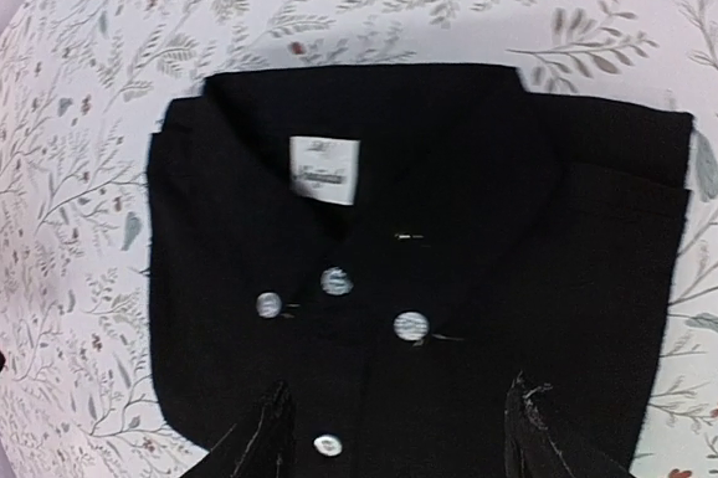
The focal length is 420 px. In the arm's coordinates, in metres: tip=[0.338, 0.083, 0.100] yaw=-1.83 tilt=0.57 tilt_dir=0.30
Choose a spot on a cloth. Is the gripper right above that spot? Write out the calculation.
Cloth: at (513, 216)
Where the gripper would land: (453, 325)
Gap right in the image ≈ 0.023 m
Gap up in the image ≈ 0.041 m
Image right, in the arm's axes = (cos(yaw), sin(yaw)) = (cos(-1.83), sin(-1.83)) = (-0.256, -0.967)
Image up, in the arm's axes = (-sin(yaw), cos(yaw)) = (0.967, -0.256)
Move = gap right × image right + gap up × image up = 0.023 × (-0.256, -0.967) + 0.041 × (0.967, -0.256) = (0.034, -0.033) m
New position = tip + move = (0.338, 0.083) + (0.034, -0.033) = (0.372, 0.050) m
Distance to move = √(0.034² + (-0.033)²) = 0.047 m
Lined up (within 0.02 m)? 0.047 ≥ 0.02, so no
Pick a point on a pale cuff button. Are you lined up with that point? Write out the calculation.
Pale cuff button: at (334, 281)
Where the gripper would land: (453, 325)
Gap right in the image ≈ -0.048 m
Gap up in the image ≈ 0.015 m
Image right, in the arm's axes = (cos(yaw), sin(yaw)) = (cos(-1.83), sin(-1.83)) = (-0.256, -0.967)
Image up, in the arm's axes = (-sin(yaw), cos(yaw)) = (0.967, -0.256)
Move = gap right × image right + gap up × image up = -0.048 × (-0.256, -0.967) + 0.015 × (0.967, -0.256) = (0.027, 0.043) m
New position = tip + move = (0.338, 0.083) + (0.027, 0.043) = (0.365, 0.126) m
Distance to move = √(0.027² + 0.043²) = 0.051 m
Lined up (within 0.02 m)? 0.051 ≥ 0.02, so no
